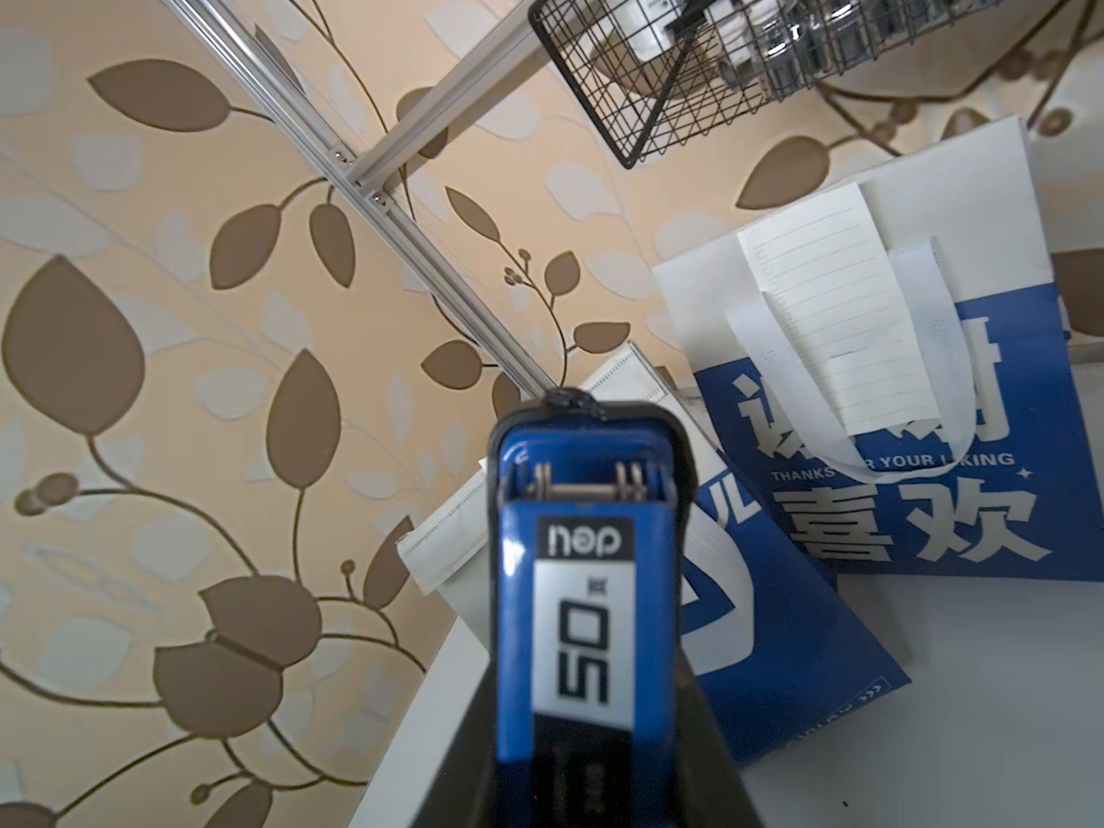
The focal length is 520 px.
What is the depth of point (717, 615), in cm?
31.4
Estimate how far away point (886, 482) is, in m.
0.323
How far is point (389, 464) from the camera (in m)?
0.706
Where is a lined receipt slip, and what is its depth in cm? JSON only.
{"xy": [817, 253], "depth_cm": 29.8}
